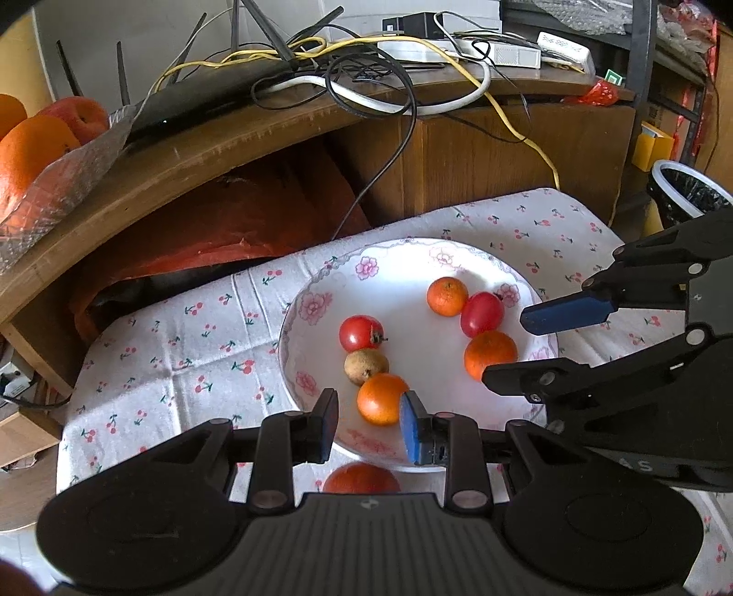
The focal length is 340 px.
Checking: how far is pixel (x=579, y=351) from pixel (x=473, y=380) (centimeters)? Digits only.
9.3
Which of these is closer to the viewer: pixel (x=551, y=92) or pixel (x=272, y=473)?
pixel (x=272, y=473)
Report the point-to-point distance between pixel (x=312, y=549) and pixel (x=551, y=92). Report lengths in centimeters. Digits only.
45.3
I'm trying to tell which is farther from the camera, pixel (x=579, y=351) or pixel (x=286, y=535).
pixel (x=579, y=351)
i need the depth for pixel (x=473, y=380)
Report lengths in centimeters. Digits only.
21.7
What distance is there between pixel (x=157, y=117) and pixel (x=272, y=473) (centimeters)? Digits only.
33.3
